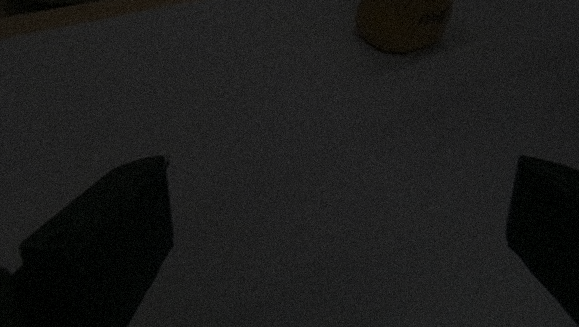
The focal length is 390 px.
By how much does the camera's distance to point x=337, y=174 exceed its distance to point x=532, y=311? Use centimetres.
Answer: 5.9
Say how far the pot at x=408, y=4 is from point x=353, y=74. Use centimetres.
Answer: 7.2
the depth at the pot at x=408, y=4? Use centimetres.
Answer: 31.1
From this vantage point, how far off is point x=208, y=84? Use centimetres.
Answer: 30.2
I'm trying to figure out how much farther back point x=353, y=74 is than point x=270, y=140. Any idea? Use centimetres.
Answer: 5.9
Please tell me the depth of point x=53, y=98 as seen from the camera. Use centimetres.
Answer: 28.4
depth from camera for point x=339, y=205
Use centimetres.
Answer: 22.2
